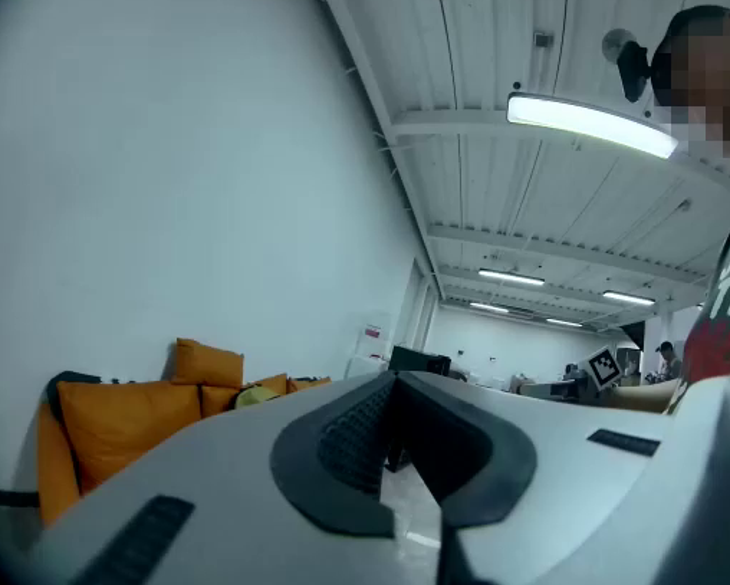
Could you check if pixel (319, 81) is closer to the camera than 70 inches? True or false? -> True
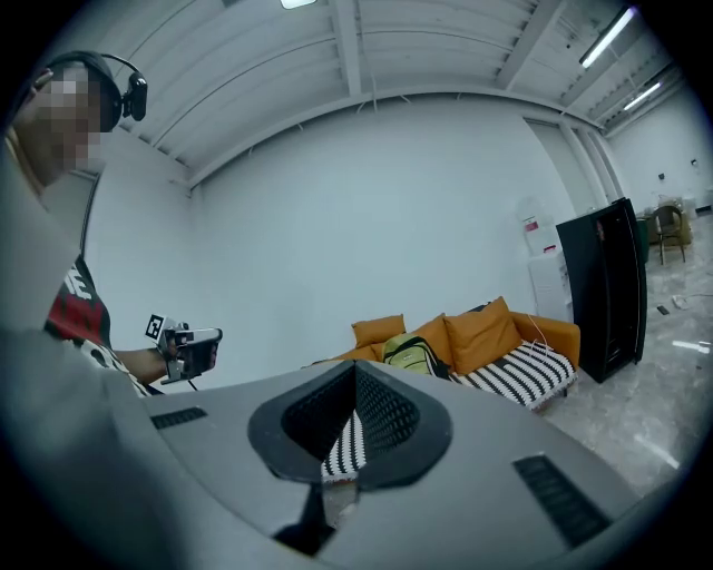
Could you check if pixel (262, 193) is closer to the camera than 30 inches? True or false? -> False
